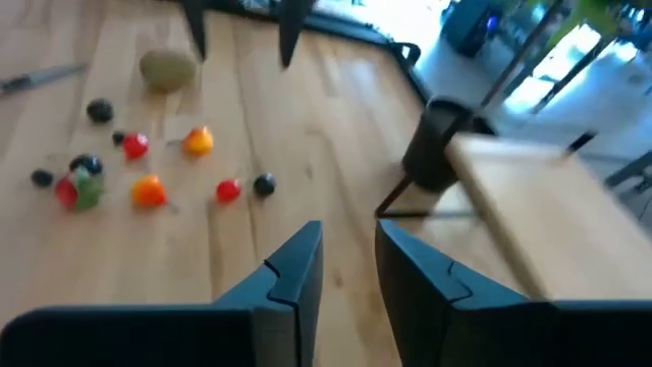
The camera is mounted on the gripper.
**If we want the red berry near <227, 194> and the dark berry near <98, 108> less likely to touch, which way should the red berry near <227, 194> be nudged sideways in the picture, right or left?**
right

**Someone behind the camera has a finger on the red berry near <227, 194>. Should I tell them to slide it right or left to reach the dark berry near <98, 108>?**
left

